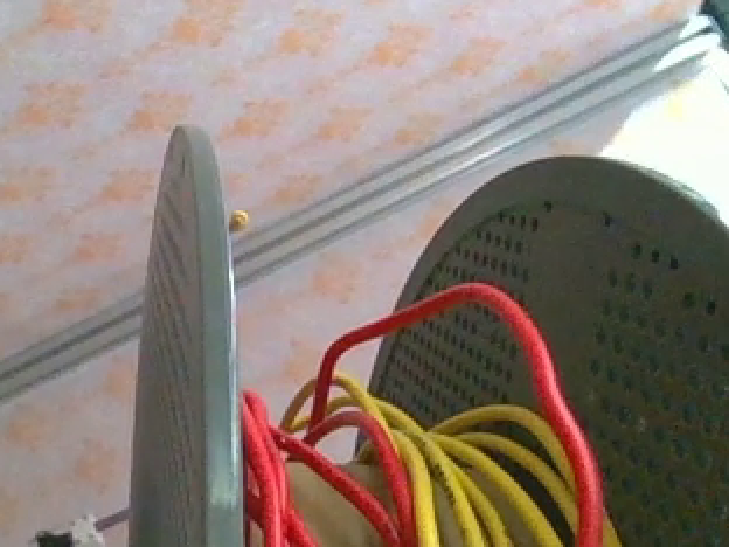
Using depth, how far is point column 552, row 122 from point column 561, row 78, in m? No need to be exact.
About 0.04 meters
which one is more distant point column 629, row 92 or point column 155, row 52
Point column 629, row 92
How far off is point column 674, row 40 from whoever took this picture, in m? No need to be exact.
About 0.94 meters
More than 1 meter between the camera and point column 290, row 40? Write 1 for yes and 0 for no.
0
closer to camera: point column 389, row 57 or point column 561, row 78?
Point column 389, row 57
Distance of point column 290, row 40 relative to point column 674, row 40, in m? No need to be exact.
About 0.42 meters
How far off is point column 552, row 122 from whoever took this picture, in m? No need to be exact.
About 0.95 meters
